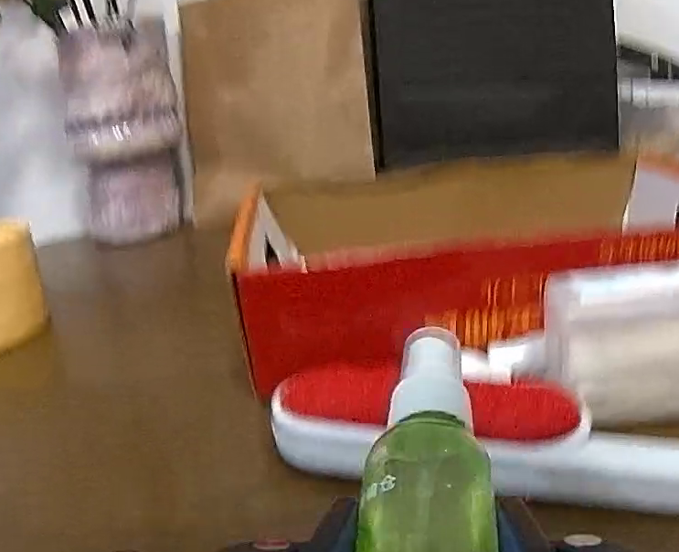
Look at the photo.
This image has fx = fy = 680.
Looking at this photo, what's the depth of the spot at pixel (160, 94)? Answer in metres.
Roughly 0.696 m.

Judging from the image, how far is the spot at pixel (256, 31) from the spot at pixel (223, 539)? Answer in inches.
~23.5 in

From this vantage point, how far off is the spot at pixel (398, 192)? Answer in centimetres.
Around 53.9 cm.

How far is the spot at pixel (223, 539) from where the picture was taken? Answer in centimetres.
The depth is 24.0 cm.

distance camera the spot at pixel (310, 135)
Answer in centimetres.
Looks like 71.8 cm.

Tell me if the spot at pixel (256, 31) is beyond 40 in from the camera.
no

